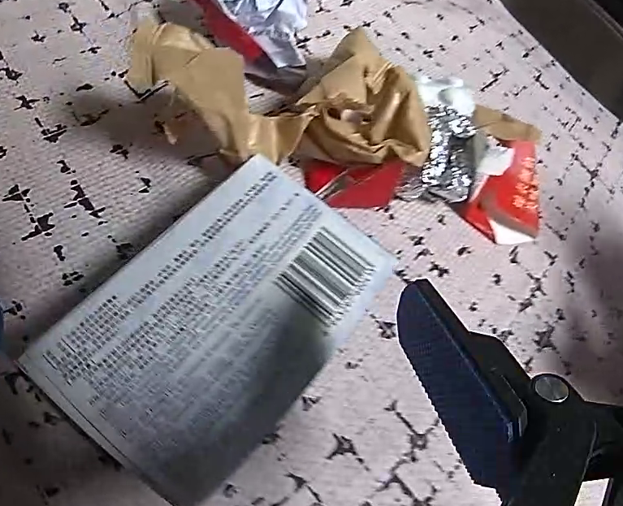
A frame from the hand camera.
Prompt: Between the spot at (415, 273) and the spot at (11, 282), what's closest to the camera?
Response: the spot at (11, 282)

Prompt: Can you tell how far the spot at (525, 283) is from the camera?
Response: 23.7cm

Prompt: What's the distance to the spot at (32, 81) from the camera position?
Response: 18.5cm

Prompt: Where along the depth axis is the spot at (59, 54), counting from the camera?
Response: 19.8cm

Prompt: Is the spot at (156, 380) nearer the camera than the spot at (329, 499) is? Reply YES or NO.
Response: YES

